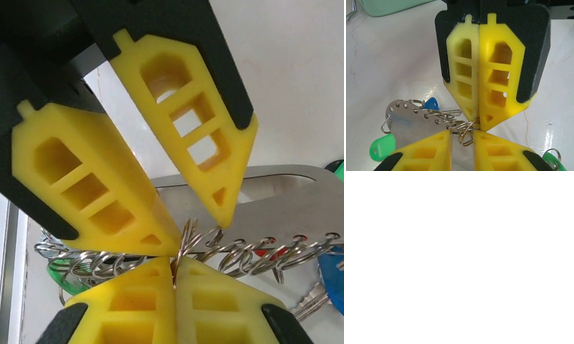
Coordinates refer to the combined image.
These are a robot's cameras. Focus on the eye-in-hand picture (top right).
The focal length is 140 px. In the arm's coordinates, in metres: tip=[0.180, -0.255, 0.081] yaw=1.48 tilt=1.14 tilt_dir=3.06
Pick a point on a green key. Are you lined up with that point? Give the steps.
Green key: at (381, 149)
Going straight down, the gripper lands at: (462, 137)
Offset right in the picture ≈ -0.086 m
Offset up in the picture ≈ 0.008 m (measured in the arm's xy plane; from this camera angle, the point appears below the landing spot)
Picture right, in the arm's axes = (cos(yaw), sin(yaw)) = (cos(1.48), sin(1.48)) = (0.091, 0.996)
Picture up, in the arm's axes = (-sin(yaw), cos(yaw)) = (-0.996, 0.091)
Move = offset right × picture right + offset up × picture up = -0.086 × (0.091, 0.996) + 0.008 × (-0.996, 0.091) = (-0.016, -0.085) m
New position = tip + move = (0.180, -0.255) + (-0.016, -0.085) = (0.164, -0.340) m
Distance to move = √((-0.016)² + (-0.085)²) = 0.086 m
Lined up (within 0.02 m)? 0.086 ≥ 0.02, so no
